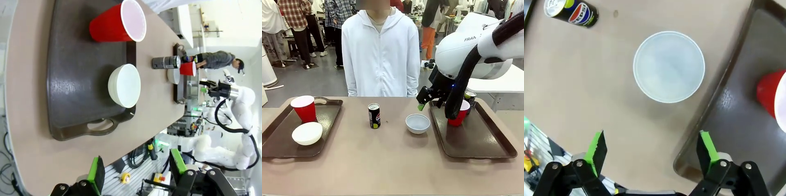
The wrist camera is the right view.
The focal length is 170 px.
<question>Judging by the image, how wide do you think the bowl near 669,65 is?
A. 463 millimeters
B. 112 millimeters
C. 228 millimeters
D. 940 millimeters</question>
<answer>B. 112 millimeters</answer>
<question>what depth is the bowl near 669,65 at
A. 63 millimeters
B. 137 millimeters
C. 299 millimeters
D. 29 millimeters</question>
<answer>C. 299 millimeters</answer>
